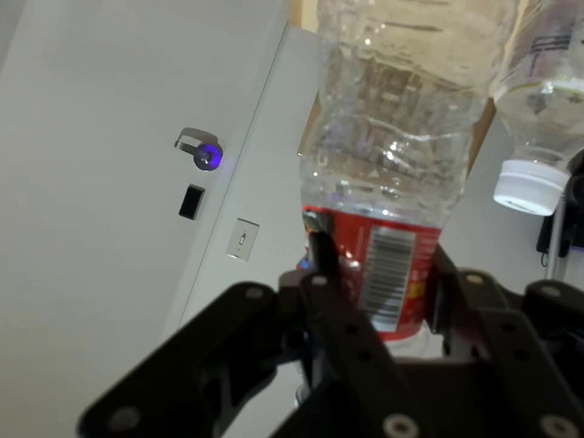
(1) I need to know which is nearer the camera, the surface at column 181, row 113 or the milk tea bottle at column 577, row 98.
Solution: milk tea bottle at column 577, row 98
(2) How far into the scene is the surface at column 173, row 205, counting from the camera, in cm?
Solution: 147.3
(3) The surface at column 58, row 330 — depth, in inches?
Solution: 58.3
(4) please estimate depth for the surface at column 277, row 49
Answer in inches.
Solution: 57.2
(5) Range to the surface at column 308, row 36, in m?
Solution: 1.452
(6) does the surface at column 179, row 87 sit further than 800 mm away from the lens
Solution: yes
